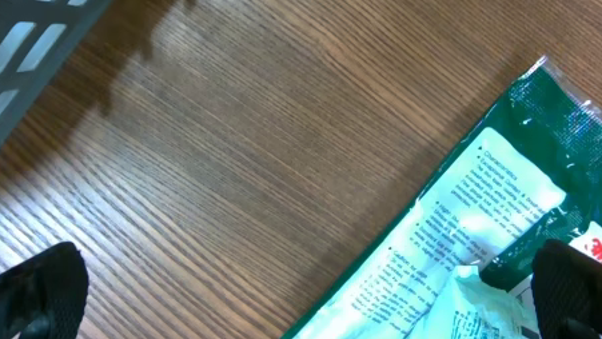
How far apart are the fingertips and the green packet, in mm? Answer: 174 mm
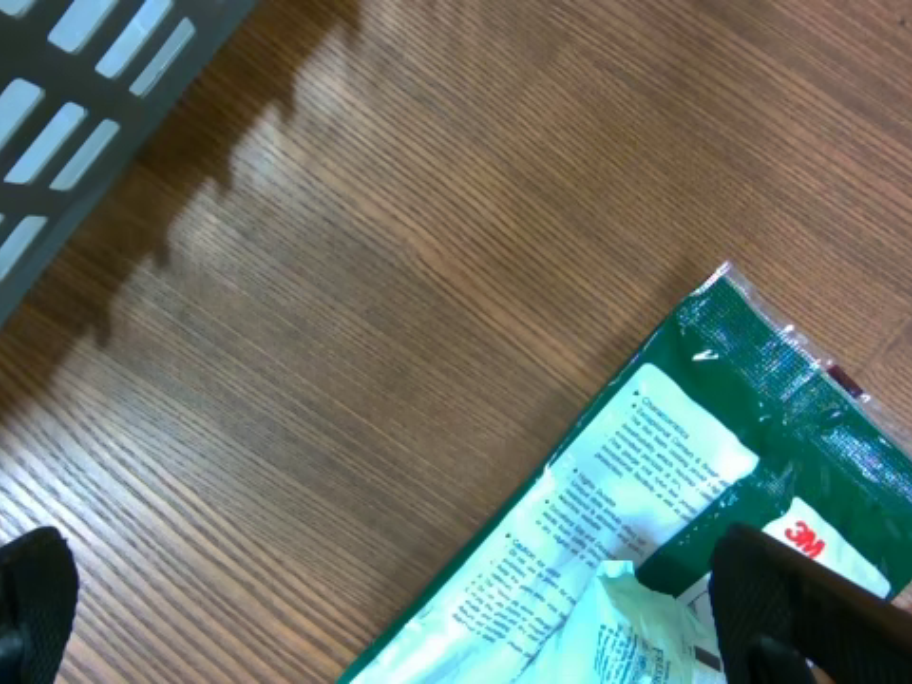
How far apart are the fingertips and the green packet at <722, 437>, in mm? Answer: 172 mm
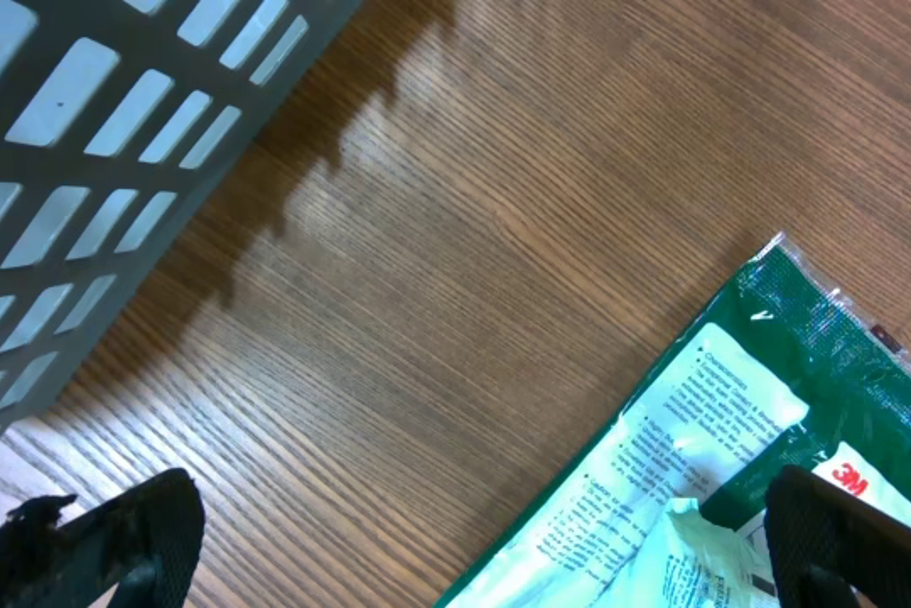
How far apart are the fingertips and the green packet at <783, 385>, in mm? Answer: 174 mm
